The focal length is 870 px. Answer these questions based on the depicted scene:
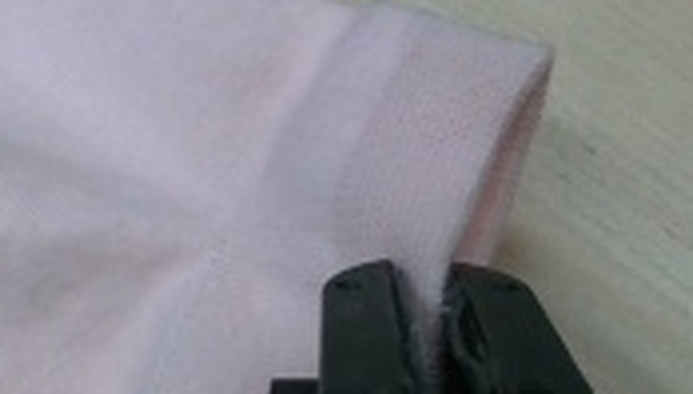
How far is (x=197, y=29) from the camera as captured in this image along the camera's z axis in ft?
0.414

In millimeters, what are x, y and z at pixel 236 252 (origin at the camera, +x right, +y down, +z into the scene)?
(-13, 7, 104)

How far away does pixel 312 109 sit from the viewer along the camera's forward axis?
10.9 cm

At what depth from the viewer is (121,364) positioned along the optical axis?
3.97 inches

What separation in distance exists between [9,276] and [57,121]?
26 mm

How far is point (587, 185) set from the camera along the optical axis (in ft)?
0.457

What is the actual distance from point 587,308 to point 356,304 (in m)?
0.057

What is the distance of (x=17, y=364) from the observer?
10.8cm

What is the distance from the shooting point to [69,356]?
0.105 metres

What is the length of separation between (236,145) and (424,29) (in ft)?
0.092

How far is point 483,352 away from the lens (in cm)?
8.0

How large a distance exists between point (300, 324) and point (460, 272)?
0.019 meters

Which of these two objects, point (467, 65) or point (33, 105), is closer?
point (467, 65)

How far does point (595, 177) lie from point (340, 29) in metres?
0.051

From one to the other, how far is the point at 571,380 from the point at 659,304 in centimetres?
6.2

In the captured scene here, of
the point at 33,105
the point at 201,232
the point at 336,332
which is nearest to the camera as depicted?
the point at 336,332

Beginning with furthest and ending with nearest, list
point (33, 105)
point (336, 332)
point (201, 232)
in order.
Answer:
1. point (33, 105)
2. point (201, 232)
3. point (336, 332)

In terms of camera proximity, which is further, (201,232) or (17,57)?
(17,57)

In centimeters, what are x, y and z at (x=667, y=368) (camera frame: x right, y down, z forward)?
(4.7, 2.5, 12.5)

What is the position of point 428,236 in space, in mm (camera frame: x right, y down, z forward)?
(9, 5, 95)

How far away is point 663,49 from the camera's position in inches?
5.80

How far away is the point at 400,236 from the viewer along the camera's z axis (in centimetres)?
9.6
